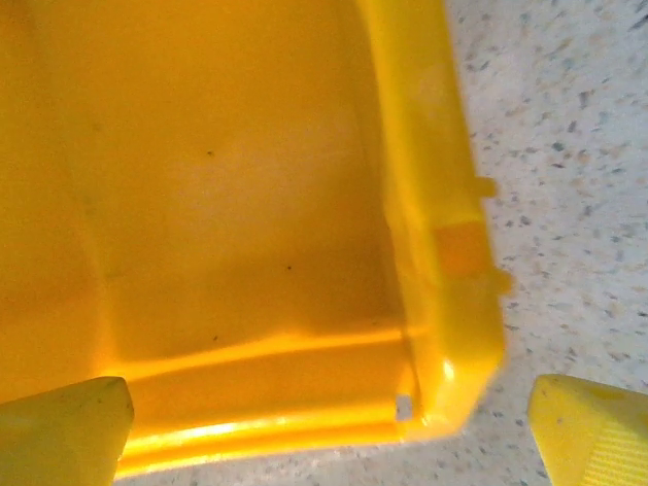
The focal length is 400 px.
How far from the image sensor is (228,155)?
131 millimetres

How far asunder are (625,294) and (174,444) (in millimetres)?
142

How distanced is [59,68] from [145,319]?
0.087 meters

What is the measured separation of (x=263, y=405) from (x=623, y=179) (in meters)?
0.125

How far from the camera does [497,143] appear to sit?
12.6 centimetres

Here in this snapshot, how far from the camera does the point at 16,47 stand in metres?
0.121

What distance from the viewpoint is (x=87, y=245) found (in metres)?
0.132

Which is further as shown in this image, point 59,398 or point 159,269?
point 159,269

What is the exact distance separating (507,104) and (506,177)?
22 millimetres

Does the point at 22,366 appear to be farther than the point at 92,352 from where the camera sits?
No

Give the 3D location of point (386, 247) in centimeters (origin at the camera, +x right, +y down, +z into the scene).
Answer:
(2.0, 0.1, 12.7)

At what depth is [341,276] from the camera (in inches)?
5.20

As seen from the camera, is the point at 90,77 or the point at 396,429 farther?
the point at 90,77

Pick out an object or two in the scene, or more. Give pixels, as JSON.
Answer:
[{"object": "yellow bin", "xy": [445, 203]}]

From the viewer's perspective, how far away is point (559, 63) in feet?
0.401

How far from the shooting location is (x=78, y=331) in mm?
121

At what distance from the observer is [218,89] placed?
0.130m

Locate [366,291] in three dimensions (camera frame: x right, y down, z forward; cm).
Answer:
(1.4, 1.6, 13.1)
